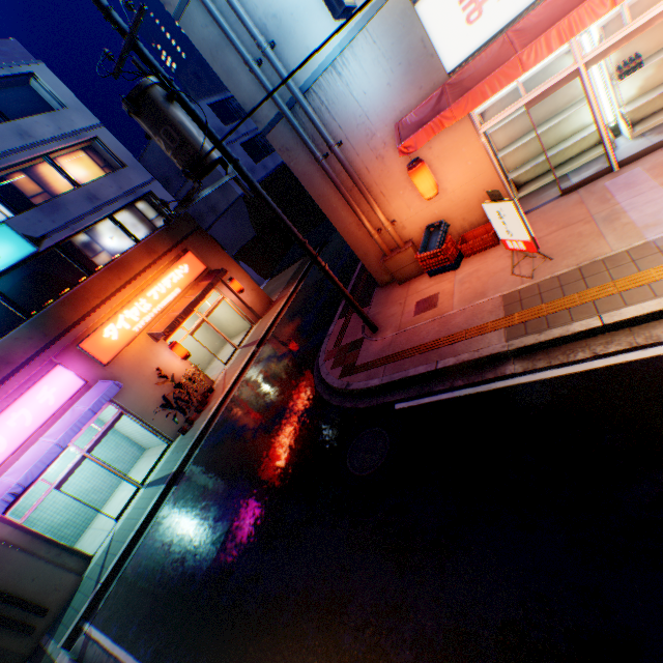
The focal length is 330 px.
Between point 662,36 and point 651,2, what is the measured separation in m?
0.73

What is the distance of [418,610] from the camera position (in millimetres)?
4145

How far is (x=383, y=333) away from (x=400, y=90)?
18.8 ft

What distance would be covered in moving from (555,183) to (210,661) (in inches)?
502

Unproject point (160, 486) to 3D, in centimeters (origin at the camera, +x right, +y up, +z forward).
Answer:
(-598, -540, 1156)

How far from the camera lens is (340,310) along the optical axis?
12281 millimetres

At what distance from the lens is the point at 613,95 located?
26.1ft

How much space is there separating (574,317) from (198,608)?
348 inches

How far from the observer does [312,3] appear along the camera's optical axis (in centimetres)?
701

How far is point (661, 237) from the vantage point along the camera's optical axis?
5445 millimetres

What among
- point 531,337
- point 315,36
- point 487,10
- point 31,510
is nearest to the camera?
point 531,337

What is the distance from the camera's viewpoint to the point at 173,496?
10805 mm

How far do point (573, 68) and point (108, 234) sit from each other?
17039mm

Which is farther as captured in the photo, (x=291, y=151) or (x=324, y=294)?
(x=324, y=294)

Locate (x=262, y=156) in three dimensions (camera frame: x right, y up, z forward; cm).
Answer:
(-550, 1395, 2648)

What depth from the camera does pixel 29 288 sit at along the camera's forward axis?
12211mm

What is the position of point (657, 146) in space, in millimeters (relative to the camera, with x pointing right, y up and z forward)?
(6945, 3942, 7066)

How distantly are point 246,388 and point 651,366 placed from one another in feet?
39.5

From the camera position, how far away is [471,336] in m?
6.70

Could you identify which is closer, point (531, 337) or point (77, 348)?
point (531, 337)

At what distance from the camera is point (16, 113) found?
13.8m

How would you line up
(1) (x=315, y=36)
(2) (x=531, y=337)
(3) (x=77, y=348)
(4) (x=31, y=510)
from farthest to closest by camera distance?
1. (3) (x=77, y=348)
2. (4) (x=31, y=510)
3. (1) (x=315, y=36)
4. (2) (x=531, y=337)

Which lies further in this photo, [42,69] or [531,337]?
[42,69]
